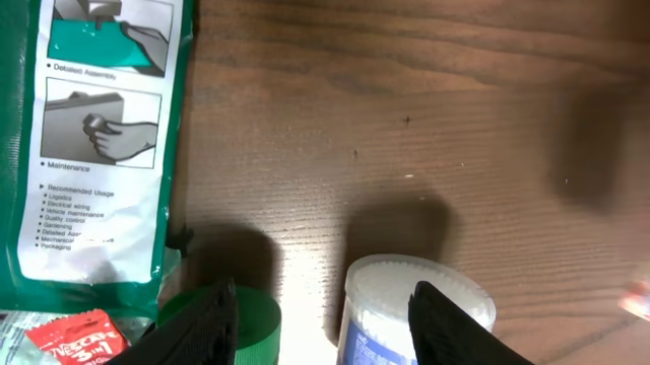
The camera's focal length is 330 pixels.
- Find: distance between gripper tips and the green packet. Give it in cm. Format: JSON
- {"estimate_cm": 16.0}
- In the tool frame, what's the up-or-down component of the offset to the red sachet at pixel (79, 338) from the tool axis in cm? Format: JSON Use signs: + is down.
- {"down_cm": 6.8}
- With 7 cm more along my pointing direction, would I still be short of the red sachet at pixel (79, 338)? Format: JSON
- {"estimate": false}
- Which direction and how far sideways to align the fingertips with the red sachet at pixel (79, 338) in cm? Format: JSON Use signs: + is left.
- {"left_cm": 12.2}
